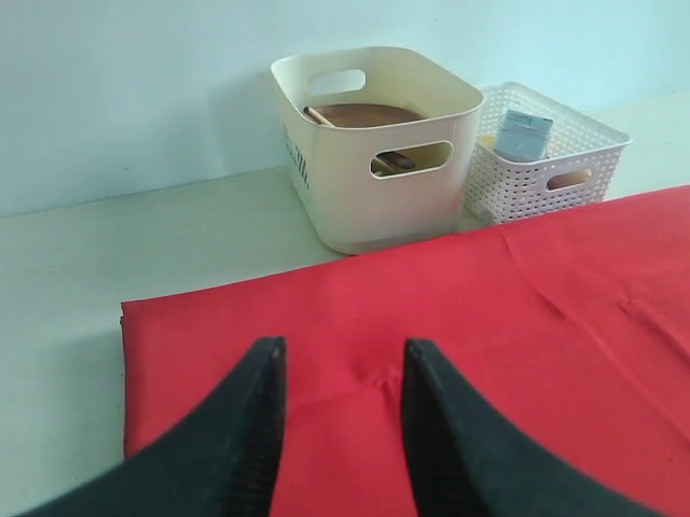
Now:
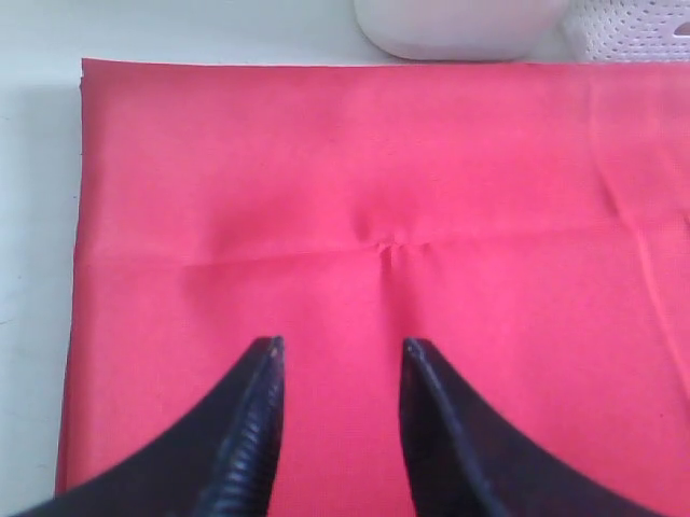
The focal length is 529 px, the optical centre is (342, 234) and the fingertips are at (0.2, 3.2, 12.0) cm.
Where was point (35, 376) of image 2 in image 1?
out of view
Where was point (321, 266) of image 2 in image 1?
[332, 409]
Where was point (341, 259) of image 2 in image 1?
[347, 399]
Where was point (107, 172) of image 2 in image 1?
[145, 379]
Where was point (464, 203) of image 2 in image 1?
[437, 336]
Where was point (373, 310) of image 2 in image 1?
[381, 431]
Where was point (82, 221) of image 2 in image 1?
[128, 416]
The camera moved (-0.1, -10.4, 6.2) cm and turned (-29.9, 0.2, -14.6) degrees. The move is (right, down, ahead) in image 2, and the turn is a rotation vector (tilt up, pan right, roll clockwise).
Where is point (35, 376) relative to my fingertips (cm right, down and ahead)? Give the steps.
Same point in image 1: out of view, so can't triangulate
Depth ~ 28.0 cm
Right of the camera ~ -16.1 cm
Down from the camera ~ 7.4 cm
Offset = (right, down, depth) - fingertips = (-16.1, 7.4, 28.0) - (0.2, 3.2, 12.0) = (-16.3, 4.2, 16.0) cm
Between the fingers? no
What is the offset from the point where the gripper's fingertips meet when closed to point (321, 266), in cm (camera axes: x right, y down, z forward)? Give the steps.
Same point in image 1: (332, 409)
Lens distortion: small
Corrected for the turn = (332, 409) rotated by (29.9, -0.2, 14.6) degrees = (323, 120)
Parallax in y = 120 - 266 = -146 px
Pixels from centre = 120 - 234 = -114 px
Depth = (focal length * move down - pixels from centre * move ahead) / parallax = (529 * (-10.4) - (-114) * 6.2) / (-146) = (-5501.6 - (-706.8)) / (-146) = -4794.8 / (-146) = 32.8 cm
Right of the camera = (x - centre x) * depth / focal length = (321 - 342) * 32.8 / 529 = -1.3 cm
Down from the camera = (y - centre y) * depth / focal length = (266 - 234) * 32.8 / 529 = 2.0 cm
Offset = (right, down, depth) - fingertips = (-1.3, 2.0, 32.8) - (0.2, 3.2, 12.0) = (-1.5, -1.2, 20.8) cm
Between the fingers? no
